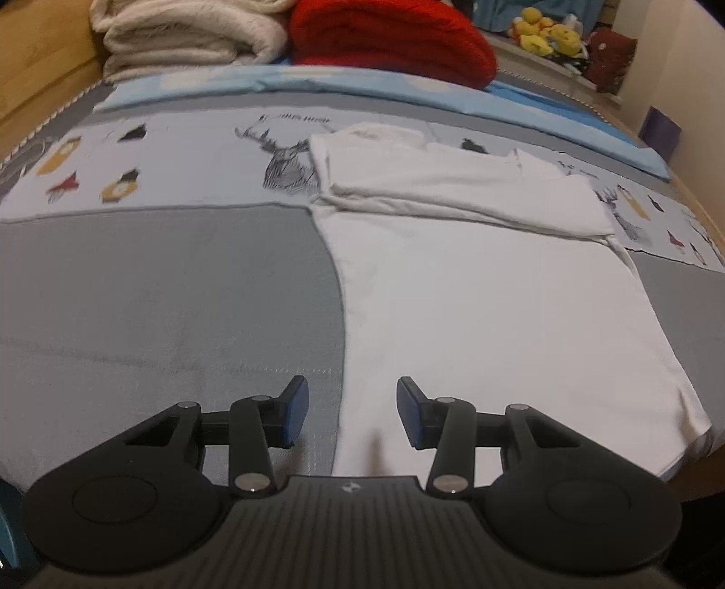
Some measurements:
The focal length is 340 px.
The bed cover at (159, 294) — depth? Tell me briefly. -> The depth of the bed cover at (159, 294) is 275 millimetres.
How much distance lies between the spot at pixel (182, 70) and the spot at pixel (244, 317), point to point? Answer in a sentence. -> The distance separating the spot at pixel (182, 70) and the spot at pixel (244, 317) is roughly 798 millimetres.
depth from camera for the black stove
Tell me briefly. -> I can't find the black stove in this picture.
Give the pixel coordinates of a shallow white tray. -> This photo doesn't show any shallow white tray.
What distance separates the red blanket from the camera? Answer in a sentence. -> The red blanket has a depth from the camera of 661 millimetres.
